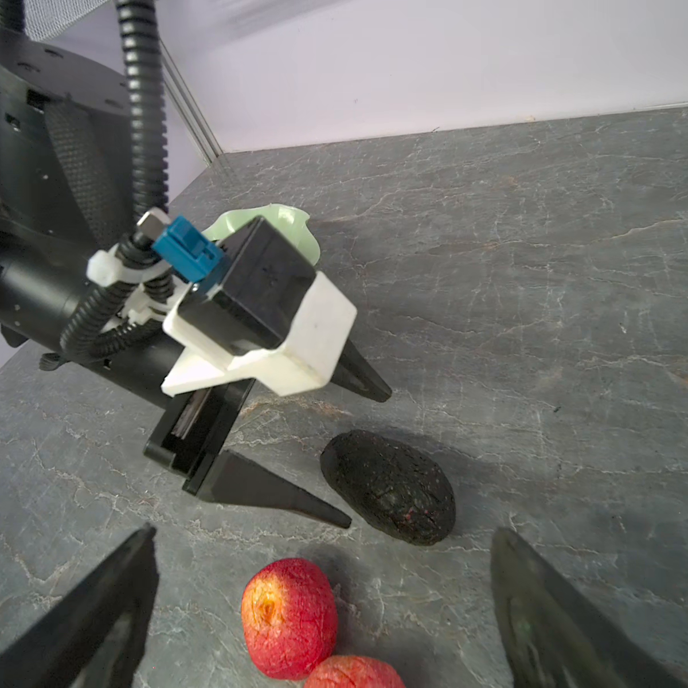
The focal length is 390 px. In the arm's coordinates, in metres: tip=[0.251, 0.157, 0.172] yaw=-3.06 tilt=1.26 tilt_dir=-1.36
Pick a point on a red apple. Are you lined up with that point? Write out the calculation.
Red apple: pixel (287, 608)
Spot straight below the gripper: (433, 645)
Offset right in the picture ~ -0.063 m
Offset up in the picture ~ 0.013 m
Picture right, in the arm's axes = (cos(yaw), sin(yaw)) = (cos(-3.06), sin(-3.06)) = (-0.997, -0.082)
Picture up, in the arm's axes = (-sin(yaw), cos(yaw)) = (0.082, -0.997)
Move = offset right * picture right + offset up * picture up = -0.063 * (-0.997, -0.082) + 0.013 * (0.082, -0.997) = (0.064, -0.008) m
Goal = tip + move = (0.251, 0.157) + (0.064, -0.008) = (0.315, 0.149) m
Length of the move = sqrt(0.064**2 + (-0.008)**2) = 0.064 m
Lined up (within 0.02 m)? 0.064 >= 0.02, so no
